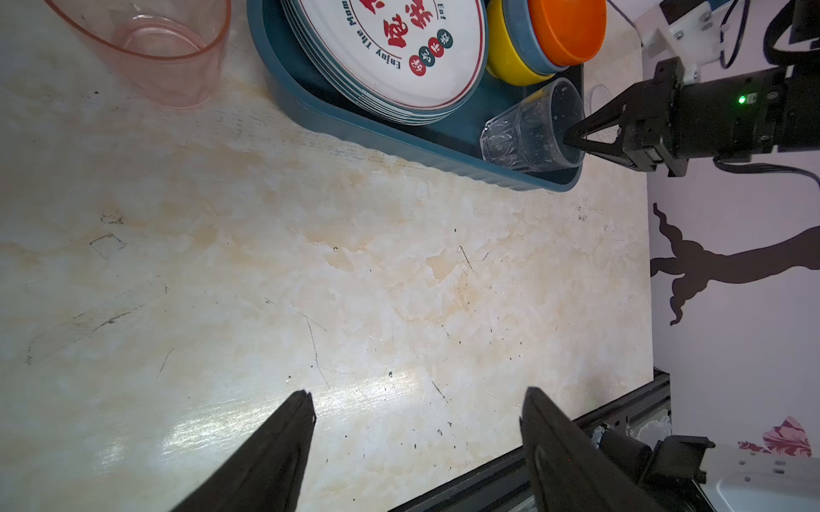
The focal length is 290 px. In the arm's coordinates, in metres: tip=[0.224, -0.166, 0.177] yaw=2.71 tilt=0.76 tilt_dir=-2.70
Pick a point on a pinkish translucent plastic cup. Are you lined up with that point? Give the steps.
Pinkish translucent plastic cup: pixel (160, 41)
Going straight down, the gripper lands at: (305, 327)
Gap right in the image ~ -0.102 m
Gap up in the image ~ 0.191 m
Image right, in the arm's axes = (cos(yaw), sin(yaw)) = (cos(2.71), sin(2.71)) = (-0.908, 0.418)
Image up, in the arm's axes = (-sin(yaw), cos(yaw)) = (-0.418, -0.908)
Move = gap right * image right + gap up * image up = -0.102 * (-0.908, 0.418) + 0.191 * (-0.418, -0.908) = (0.013, -0.216) m
Target = tip + move = (0.224, -0.166) + (0.013, -0.216) = (0.237, -0.382) m
Length of the move = sqrt(0.013**2 + (-0.216)**2) = 0.216 m
Lined up (within 0.02 m)? 0.216 >= 0.02, so no
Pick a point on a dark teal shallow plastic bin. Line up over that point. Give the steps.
Dark teal shallow plastic bin: pixel (317, 100)
Going straight down, the gripper lands at: (305, 327)
Gap right in the image ~ -0.012 m (measured parallel to the ground, though from here the point appears right of the landing spot)
Gap up in the image ~ 0.142 m
Image right, in the arm's axes = (cos(yaw), sin(yaw)) = (cos(2.71), sin(2.71)) = (-0.908, 0.418)
Image up, in the arm's axes = (-sin(yaw), cos(yaw)) = (-0.418, -0.908)
Move = gap right * image right + gap up * image up = -0.012 * (-0.908, 0.418) + 0.142 * (-0.418, -0.908) = (-0.048, -0.134) m
Target = tip + move = (0.224, -0.166) + (-0.048, -0.134) = (0.176, -0.300) m
Length of the move = sqrt((-0.048)**2 + (-0.134)**2) = 0.142 m
Lined up before the move (within 0.02 m)? 0.142 >= 0.02, so no
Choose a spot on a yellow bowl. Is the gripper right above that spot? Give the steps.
Yellow bowl: pixel (508, 68)
Going straight down, the gripper lands at: (305, 327)
Gap right in the image ~ 0.199 m
Gap up in the image ~ 0.254 m
Image right, in the arm's axes = (cos(yaw), sin(yaw)) = (cos(2.71), sin(2.71)) = (-0.908, 0.418)
Image up, in the arm's axes = (-sin(yaw), cos(yaw)) = (-0.418, -0.908)
Move = gap right * image right + gap up * image up = 0.199 * (-0.908, 0.418) + 0.254 * (-0.418, -0.908) = (-0.287, -0.147) m
Target = tip + move = (0.224, -0.166) + (-0.287, -0.147) = (-0.063, -0.313) m
Length of the move = sqrt((-0.287)**2 + (-0.147)**2) = 0.322 m
Lined up (within 0.02 m)? 0.322 >= 0.02, so no
